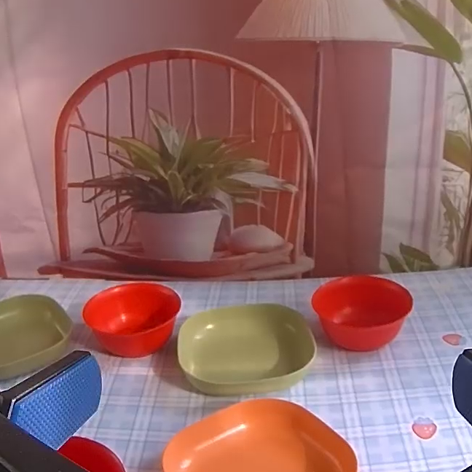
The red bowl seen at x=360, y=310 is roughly 11.1 centimetres across.
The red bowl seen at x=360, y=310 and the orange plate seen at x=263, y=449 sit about 24.8 centimetres from each other.
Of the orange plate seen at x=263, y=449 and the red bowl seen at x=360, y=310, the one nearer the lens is the orange plate.
